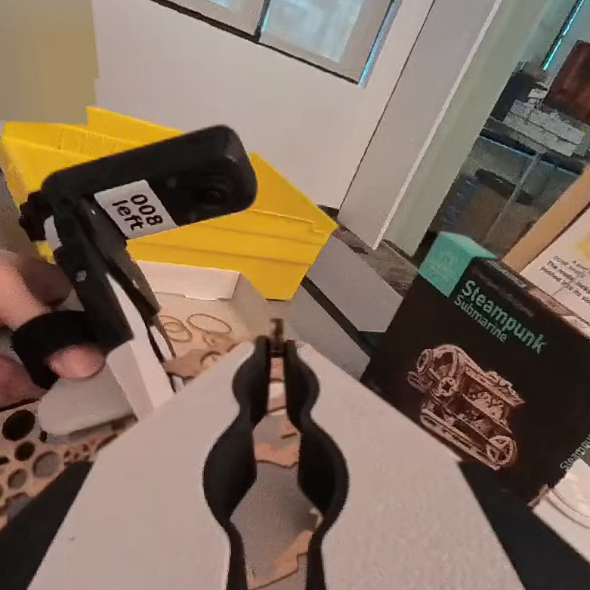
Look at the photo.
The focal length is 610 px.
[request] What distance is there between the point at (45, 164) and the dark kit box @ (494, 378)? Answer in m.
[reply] Straight line: 0.511 metres.
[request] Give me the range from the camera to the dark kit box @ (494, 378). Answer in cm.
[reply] 47.8 centimetres from the camera.
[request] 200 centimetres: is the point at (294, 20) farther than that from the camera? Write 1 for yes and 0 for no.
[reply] 1
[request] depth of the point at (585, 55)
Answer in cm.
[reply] About 391.7 centimetres.
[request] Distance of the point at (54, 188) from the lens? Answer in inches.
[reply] Approximately 13.1 inches.
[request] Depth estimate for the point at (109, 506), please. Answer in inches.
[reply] Close to 3.2 inches.
